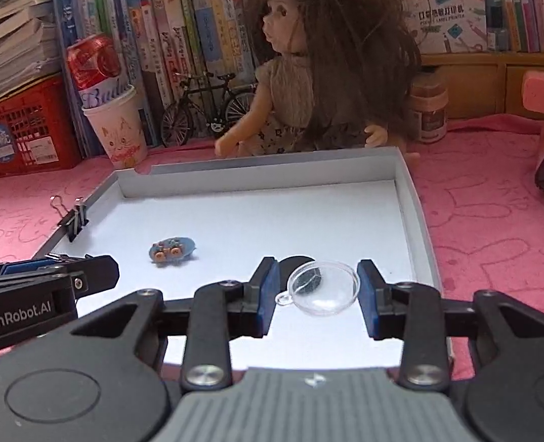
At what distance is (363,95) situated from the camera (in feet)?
1.079

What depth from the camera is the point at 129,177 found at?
0.393 metres

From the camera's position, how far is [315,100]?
0.364 m

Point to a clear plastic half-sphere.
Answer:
(324, 288)

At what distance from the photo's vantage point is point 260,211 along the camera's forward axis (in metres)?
0.338

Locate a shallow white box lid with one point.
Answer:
(415, 204)

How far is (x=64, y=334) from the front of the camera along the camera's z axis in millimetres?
68

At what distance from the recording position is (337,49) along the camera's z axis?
302mm

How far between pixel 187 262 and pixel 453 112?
35.6cm

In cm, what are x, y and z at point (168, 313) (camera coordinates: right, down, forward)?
(-2.6, 2.3, 9.0)

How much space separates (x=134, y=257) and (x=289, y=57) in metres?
0.249

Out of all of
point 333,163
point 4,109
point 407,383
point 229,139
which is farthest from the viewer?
point 4,109

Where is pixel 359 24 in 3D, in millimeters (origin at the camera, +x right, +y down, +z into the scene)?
(73, -170, 289)

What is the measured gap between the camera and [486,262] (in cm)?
23.3

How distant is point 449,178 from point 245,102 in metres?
0.281

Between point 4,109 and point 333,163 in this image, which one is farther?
point 4,109

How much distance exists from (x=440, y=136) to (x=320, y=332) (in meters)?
0.288

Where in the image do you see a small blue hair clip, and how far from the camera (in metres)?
[172, 250], 0.290 metres

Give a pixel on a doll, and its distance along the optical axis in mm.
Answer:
(317, 57), 323 mm

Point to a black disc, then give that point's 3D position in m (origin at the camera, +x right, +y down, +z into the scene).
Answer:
(299, 262), at (0.019, 0.029, 0.264)

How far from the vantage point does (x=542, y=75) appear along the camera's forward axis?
26.5cm

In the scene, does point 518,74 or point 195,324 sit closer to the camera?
point 195,324
